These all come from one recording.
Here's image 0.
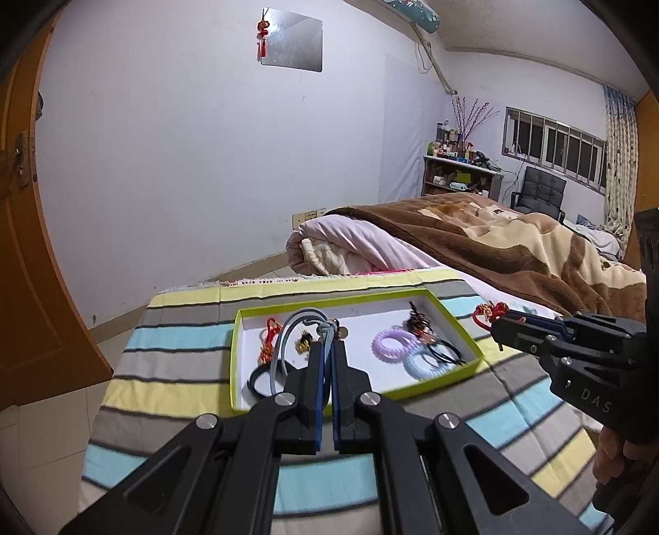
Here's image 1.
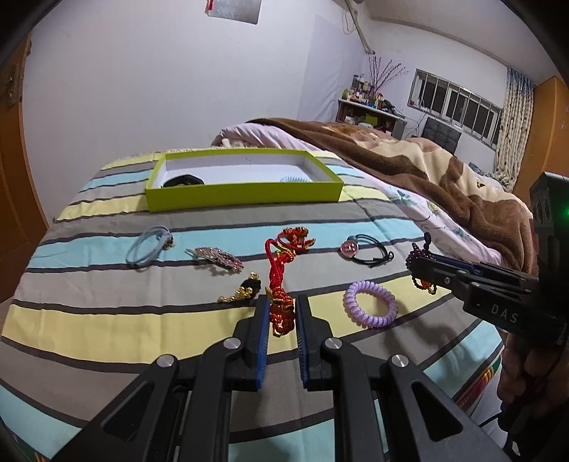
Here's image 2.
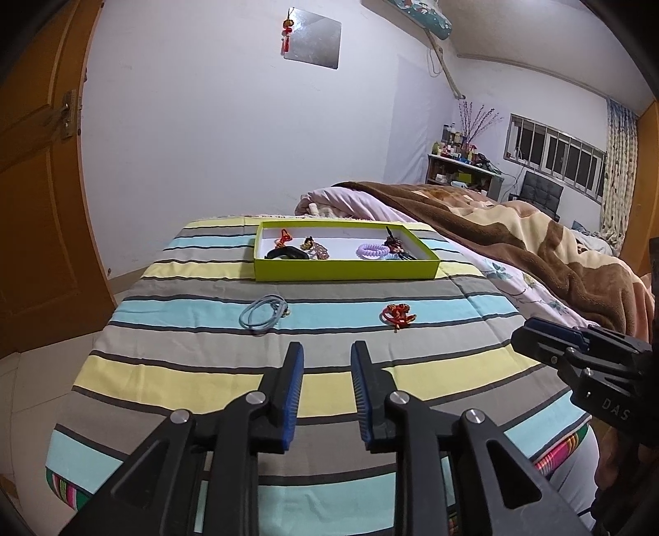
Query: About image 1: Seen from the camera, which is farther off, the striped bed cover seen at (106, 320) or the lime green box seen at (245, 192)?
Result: the lime green box
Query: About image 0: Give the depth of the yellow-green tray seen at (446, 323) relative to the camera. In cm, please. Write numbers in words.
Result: thirty-two centimetres
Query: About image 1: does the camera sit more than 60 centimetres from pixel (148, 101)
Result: yes
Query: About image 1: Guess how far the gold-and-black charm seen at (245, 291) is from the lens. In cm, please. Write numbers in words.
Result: seventeen centimetres
